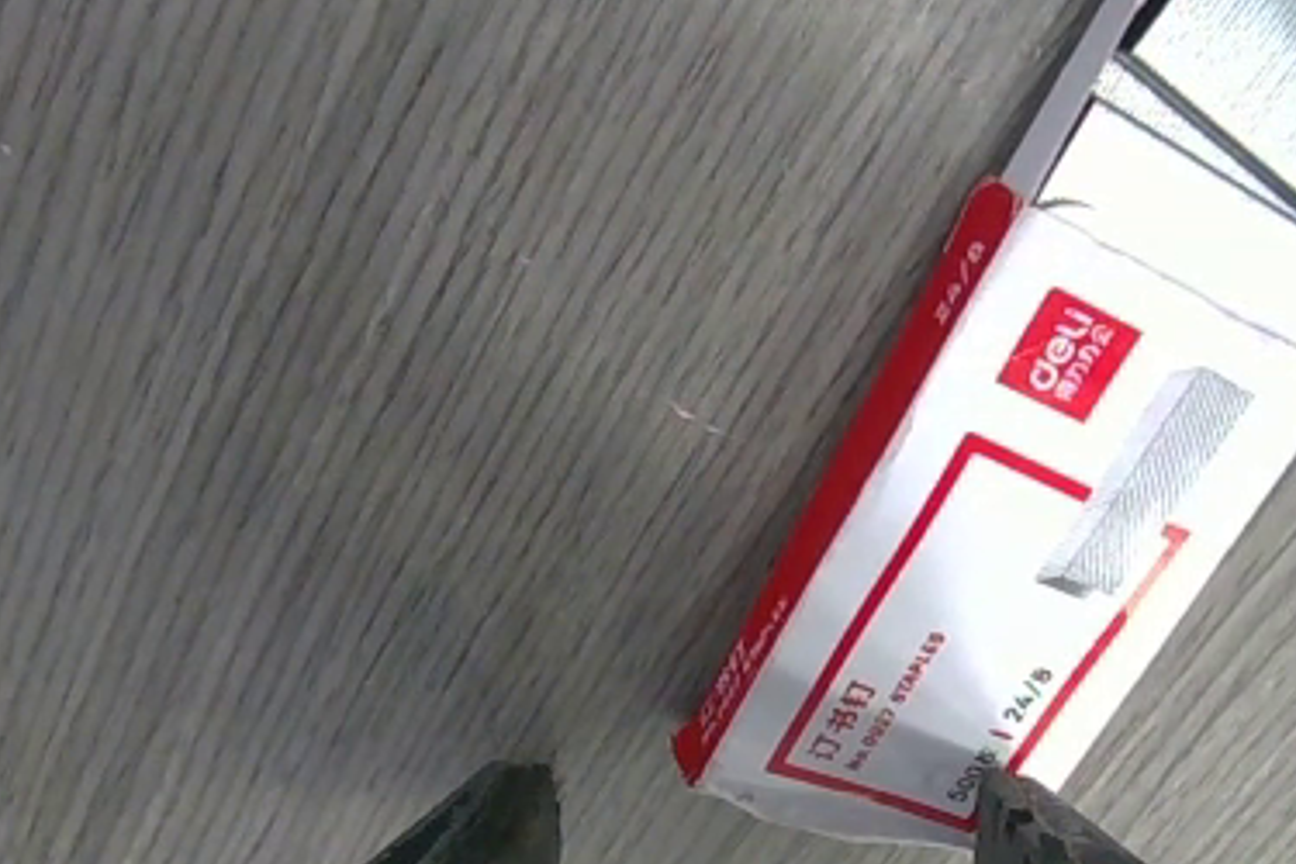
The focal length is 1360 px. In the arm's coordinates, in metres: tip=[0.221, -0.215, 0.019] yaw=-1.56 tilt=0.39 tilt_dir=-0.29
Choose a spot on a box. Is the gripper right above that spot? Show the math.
Box: pixel (1069, 437)
Where the gripper would land: (761, 799)
Gap right in the picture ≈ 0.028 m
Gap up in the picture ≈ 0.043 m
Picture right, in the arm's axes = (cos(yaw), sin(yaw)) = (cos(-1.56), sin(-1.56)) = (0.011, -1.000)
Picture up, in the arm's axes = (-sin(yaw), cos(yaw)) = (1.000, 0.011)
Move = gap right · picture right + gap up · picture up = 0.028 · (0.011, -1.000) + 0.043 · (1.000, 0.011) = (0.043, -0.028) m
Target = tip + move = (0.221, -0.215) + (0.043, -0.028) = (0.264, -0.243) m
Length of the move = √(0.043² + (-0.028)²) = 0.051 m
Lined up (within 0.02 m)? 0.051 ≥ 0.02, so no
